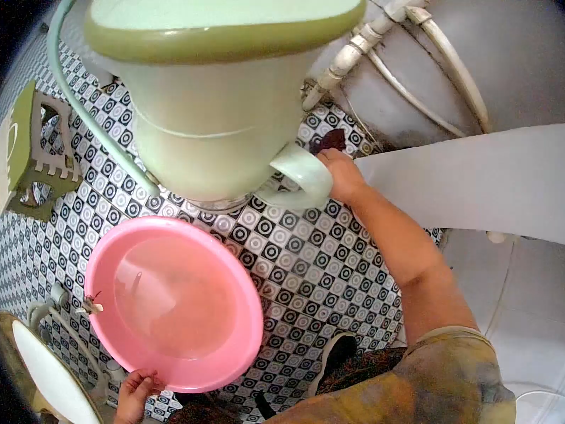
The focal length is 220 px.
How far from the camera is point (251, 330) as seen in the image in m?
0.340

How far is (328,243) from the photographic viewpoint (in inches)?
18.82

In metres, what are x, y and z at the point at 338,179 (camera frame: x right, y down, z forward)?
(0.096, -0.057, 0.365)

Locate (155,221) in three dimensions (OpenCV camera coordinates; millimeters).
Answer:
(-208, 14, 310)

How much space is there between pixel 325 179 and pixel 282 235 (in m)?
0.303

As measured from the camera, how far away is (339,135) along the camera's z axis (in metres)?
0.459

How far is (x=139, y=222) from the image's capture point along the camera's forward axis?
319 mm

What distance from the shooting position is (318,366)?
0.467 metres

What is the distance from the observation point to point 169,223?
0.305 metres

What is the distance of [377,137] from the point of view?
0.512 metres

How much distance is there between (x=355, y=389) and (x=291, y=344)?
321 millimetres

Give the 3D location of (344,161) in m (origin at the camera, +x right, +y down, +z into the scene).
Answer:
(0.112, -0.094, 0.379)

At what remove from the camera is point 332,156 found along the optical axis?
15.65 inches

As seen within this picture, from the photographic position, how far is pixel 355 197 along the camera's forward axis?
0.343 metres
